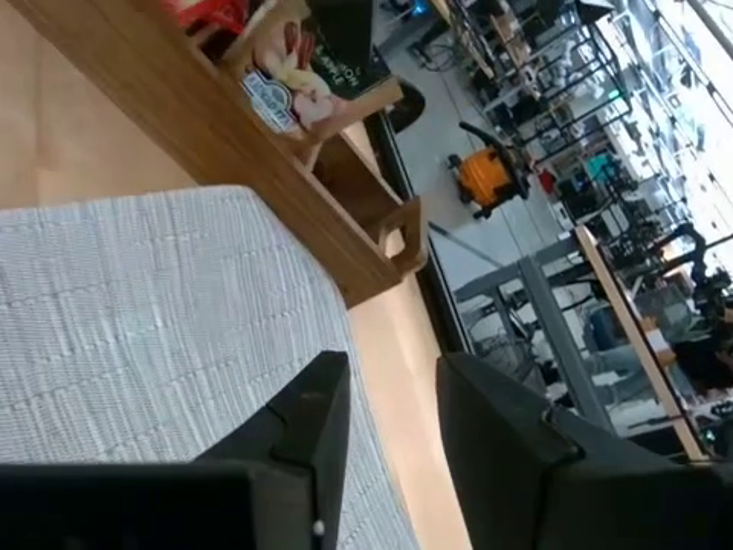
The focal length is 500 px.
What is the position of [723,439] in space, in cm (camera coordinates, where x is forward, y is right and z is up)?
(211.1, 149.6, -69.1)

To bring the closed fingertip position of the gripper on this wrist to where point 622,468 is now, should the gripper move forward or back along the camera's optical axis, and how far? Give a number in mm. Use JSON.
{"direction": "back", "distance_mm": 53}

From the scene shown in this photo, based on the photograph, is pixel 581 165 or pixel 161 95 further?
pixel 581 165

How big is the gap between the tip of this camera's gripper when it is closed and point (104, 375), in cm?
11.1

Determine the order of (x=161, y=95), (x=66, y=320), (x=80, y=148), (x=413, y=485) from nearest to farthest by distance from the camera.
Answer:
1. (x=66, y=320)
2. (x=80, y=148)
3. (x=161, y=95)
4. (x=413, y=485)

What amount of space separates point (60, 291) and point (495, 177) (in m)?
3.769

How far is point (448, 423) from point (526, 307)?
2.769 m

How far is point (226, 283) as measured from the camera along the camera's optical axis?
0.219 metres

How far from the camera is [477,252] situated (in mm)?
3558

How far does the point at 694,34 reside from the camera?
4.158 metres

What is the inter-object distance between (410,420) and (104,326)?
0.199m

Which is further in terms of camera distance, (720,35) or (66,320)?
(720,35)

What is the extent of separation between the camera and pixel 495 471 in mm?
74

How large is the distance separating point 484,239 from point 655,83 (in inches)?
84.54

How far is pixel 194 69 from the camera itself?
215 millimetres

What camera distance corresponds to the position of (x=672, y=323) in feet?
8.006

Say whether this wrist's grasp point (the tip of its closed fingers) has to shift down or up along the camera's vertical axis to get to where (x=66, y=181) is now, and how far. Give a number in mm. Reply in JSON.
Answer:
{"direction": "up", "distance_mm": 55}

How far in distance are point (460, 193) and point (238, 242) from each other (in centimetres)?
378.7

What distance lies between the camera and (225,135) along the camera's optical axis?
23.2 cm

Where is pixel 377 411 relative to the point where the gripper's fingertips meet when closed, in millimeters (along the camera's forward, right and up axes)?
(179, 0, -61)

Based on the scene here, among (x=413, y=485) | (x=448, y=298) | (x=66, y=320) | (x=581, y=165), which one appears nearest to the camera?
(x=66, y=320)

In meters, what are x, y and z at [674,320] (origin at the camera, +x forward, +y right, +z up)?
(2.463, 1.507, -0.222)

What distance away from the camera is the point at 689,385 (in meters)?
2.316

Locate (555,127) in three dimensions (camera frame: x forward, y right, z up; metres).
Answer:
(4.631, 1.742, 1.366)

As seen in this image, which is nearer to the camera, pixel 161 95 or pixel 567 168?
pixel 161 95

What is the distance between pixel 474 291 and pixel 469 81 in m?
3.014

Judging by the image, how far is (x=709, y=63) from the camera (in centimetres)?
406.1
